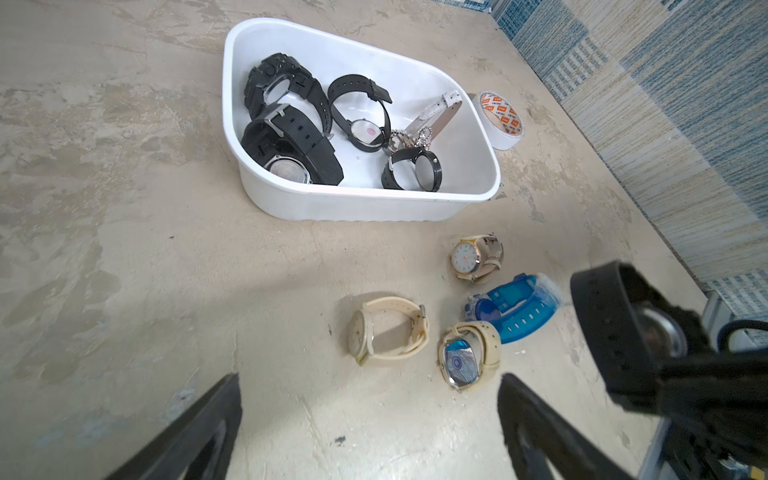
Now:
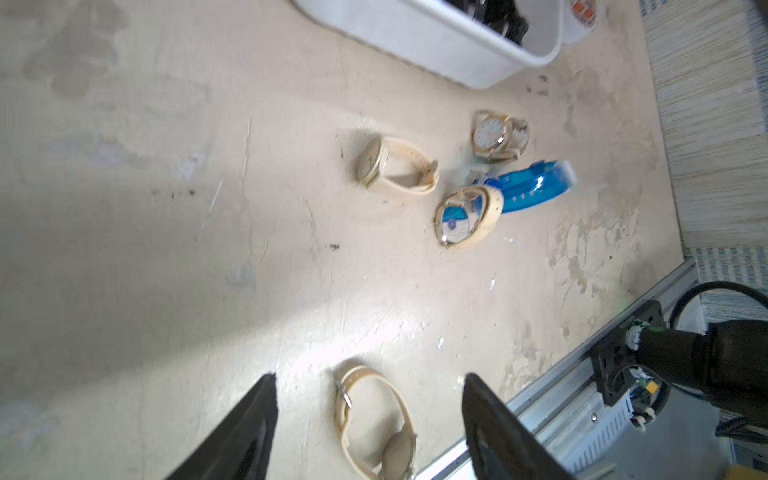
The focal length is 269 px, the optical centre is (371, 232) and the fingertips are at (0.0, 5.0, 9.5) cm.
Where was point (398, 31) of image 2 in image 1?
[358, 210]
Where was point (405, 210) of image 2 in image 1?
[405, 364]
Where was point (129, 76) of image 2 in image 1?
[118, 336]
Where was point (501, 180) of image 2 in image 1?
[491, 297]
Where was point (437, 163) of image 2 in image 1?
[424, 307]
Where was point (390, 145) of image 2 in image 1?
[374, 305]
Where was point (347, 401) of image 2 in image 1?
out of view
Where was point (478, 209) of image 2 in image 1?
[478, 345]
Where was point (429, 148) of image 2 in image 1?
[413, 289]
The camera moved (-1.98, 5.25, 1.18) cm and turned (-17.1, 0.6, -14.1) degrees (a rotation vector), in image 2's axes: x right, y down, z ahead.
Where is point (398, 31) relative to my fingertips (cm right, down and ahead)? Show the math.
In image 1: (358, 210)
Lens distortion: small, but non-square pixels can throw off triangulation
Depth ≈ 18.7 cm
Right of the camera ≈ 1.9 cm
Down from the camera ≈ -13.1 cm
From the fingertips = (right, down, depth) - fingertips = (1.9, -13.1, 18.7) - (0.0, 5.0, 9.5) = (1.9, -18.1, 9.2) cm
Between the fingers? no
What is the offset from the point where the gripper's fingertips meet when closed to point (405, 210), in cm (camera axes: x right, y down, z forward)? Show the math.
In image 1: (405, 364)
Lens distortion: small, but non-square pixels can throw off triangulation
Depth ≈ 22.3 cm
Right of the camera = (x - centre x) * depth / focal length = (405 - 371) * 22.3 / 269 = 2.8 cm
Down from the camera = (y - centre y) * depth / focal length = (210 - 232) * 22.3 / 269 = -1.8 cm
From the fingertips = (right, down, depth) - fingertips = (2.8, -1.8, 22.3) - (0.0, 5.0, 9.5) = (2.8, -6.8, 12.8) cm
Between the fingers? no
